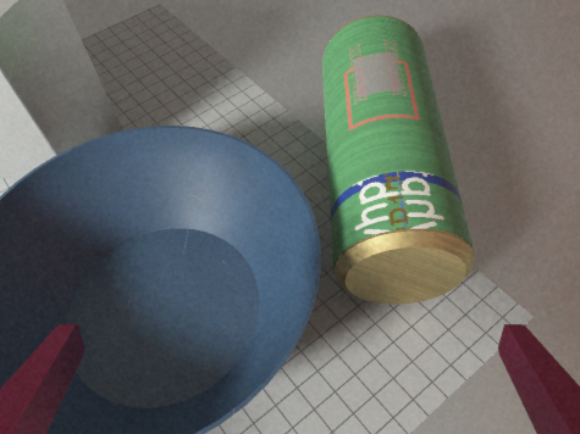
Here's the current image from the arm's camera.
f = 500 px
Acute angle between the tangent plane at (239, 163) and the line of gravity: 27°
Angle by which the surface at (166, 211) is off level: 53°
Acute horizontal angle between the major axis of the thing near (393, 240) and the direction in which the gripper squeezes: 90°
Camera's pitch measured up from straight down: 36°
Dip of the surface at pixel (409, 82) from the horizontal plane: 22°
